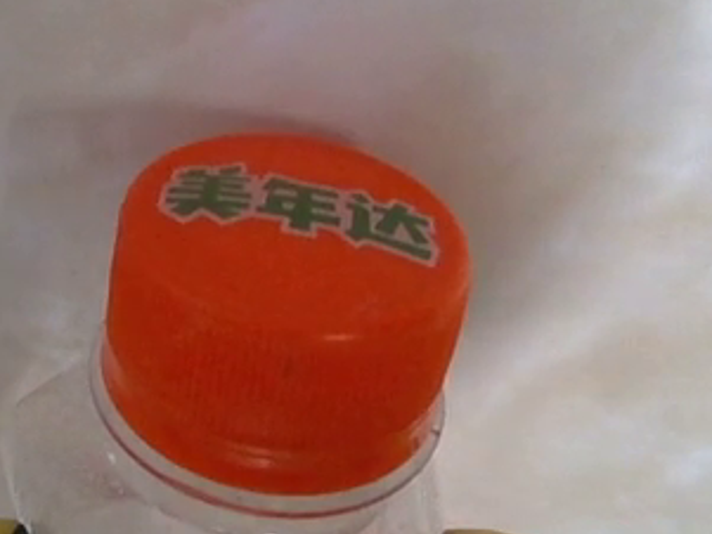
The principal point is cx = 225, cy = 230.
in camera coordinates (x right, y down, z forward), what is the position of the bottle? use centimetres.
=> (0.0, 2.0, 7.2)
